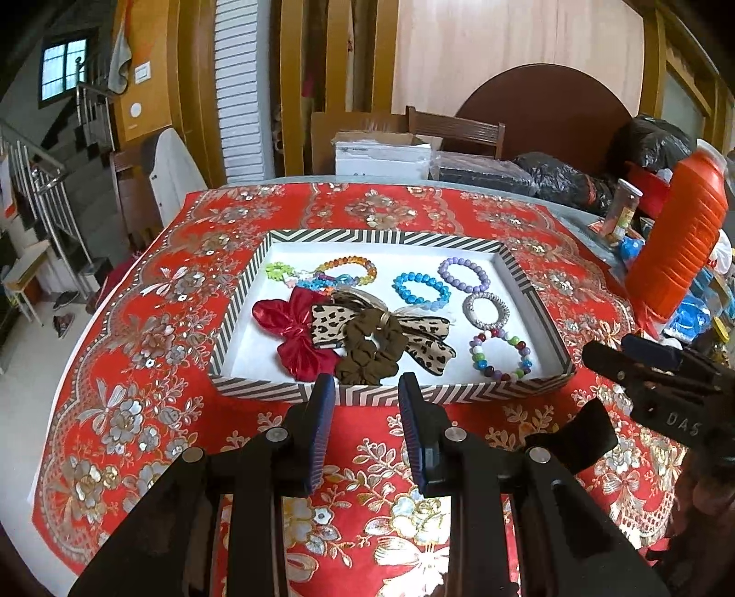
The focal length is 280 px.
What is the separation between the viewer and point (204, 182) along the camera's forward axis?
3.058 ft

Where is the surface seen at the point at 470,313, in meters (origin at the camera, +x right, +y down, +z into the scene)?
(0.114, 0.005, 0.303)

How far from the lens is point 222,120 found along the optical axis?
856 millimetres

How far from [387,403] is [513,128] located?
127.5 centimetres

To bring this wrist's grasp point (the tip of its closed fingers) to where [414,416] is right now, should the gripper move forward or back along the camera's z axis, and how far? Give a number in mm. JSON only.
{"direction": "back", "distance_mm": 42}

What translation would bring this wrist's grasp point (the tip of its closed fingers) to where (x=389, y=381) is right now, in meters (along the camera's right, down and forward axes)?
(0.019, 0.029, 0.111)

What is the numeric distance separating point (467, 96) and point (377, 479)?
1.323m

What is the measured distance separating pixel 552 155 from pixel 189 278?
4.724 ft

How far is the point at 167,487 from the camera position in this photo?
4.9 cm

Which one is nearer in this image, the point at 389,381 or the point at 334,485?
the point at 334,485

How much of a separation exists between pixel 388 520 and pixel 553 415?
18.3 cm

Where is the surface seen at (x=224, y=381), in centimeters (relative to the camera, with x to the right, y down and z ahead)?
(-11.4, 5.8, 19.9)

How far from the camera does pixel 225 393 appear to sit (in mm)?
216

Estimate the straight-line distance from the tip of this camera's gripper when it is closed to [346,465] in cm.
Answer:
10.5

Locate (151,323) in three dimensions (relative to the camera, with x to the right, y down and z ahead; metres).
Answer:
(-0.268, 0.019, 0.275)

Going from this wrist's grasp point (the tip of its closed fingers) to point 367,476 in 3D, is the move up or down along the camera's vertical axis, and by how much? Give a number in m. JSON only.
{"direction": "down", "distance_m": 0.091}

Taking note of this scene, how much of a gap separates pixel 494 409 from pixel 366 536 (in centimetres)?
15.5

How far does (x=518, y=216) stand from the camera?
0.540m

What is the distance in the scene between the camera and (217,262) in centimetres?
36.6

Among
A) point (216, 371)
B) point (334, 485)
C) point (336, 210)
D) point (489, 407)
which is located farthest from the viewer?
point (336, 210)

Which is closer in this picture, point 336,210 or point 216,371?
point 216,371

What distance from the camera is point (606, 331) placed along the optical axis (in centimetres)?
30.1

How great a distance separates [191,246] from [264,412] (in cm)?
33.5

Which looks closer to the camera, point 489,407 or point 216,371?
point 216,371

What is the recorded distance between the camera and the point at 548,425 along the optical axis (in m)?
0.212

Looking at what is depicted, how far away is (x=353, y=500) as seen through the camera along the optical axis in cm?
17.1

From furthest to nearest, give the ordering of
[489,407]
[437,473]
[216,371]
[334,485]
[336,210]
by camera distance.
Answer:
[336,210] > [489,407] > [216,371] > [334,485] > [437,473]
